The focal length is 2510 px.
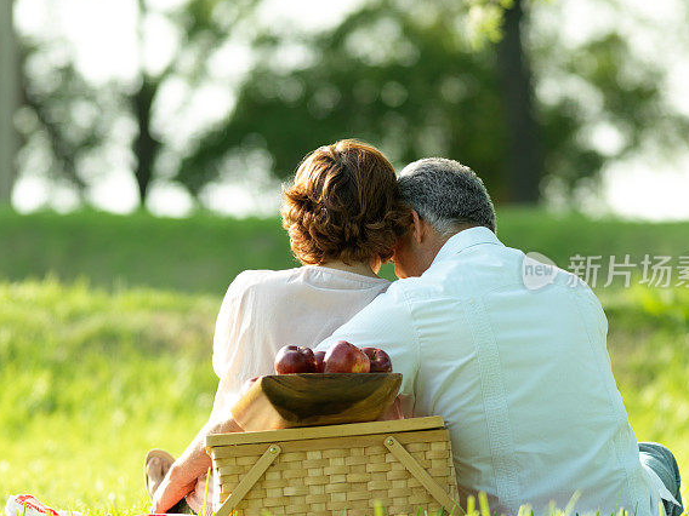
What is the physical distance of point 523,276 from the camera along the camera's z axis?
8.44 meters

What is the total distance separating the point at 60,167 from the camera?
6721 centimetres

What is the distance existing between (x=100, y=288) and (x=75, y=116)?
38851 millimetres

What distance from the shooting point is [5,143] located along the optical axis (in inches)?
2015

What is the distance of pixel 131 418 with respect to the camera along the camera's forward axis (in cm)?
2069

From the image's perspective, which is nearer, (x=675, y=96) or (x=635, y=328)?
(x=635, y=328)

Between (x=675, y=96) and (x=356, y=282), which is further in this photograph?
(x=675, y=96)

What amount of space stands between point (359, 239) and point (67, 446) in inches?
399

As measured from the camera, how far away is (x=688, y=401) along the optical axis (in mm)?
22091

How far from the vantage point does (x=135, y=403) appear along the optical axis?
69.1 feet

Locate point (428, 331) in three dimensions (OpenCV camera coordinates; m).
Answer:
(0.28, 0.24, 8.27)

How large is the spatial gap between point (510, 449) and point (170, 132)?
56.5 m

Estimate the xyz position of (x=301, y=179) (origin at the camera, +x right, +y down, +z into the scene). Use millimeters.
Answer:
(-152, -276, 8828)

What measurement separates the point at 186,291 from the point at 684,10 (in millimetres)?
23044

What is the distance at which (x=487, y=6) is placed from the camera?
18.4 metres

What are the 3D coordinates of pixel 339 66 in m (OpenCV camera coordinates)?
(-0.14, -5.09, 66.34)

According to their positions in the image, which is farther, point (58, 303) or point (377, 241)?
point (58, 303)

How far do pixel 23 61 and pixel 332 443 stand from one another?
57421 millimetres

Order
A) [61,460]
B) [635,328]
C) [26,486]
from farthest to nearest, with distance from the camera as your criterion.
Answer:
[635,328], [61,460], [26,486]

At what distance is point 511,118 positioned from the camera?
41810 millimetres

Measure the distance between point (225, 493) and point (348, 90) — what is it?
59111mm

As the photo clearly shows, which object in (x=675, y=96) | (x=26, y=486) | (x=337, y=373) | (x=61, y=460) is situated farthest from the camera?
(x=675, y=96)

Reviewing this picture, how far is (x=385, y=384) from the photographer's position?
306 inches
